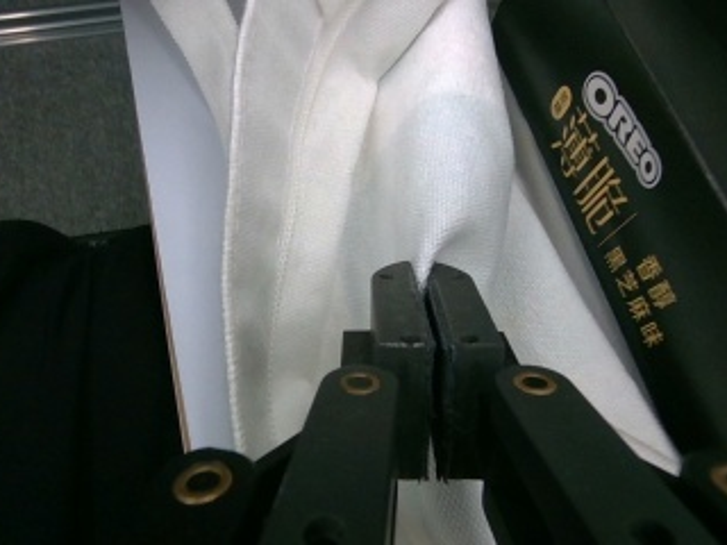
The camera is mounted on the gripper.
- Compute the depth of the box at (689, 239) in camera coordinates. I need it in metres. Tell me briefly.
- Estimated at 0.125 metres.
- Depth to point (110, 198), please. I need it in metres. Tell me briefly.
- 0.864 metres from the camera.
- Camera distance of point (503, 312) in metres? Tell me briefly.
- Looks like 0.145 metres.
- What's the depth to point (428, 26) in metres? Answer in a sentence.
- That's 0.147 metres.
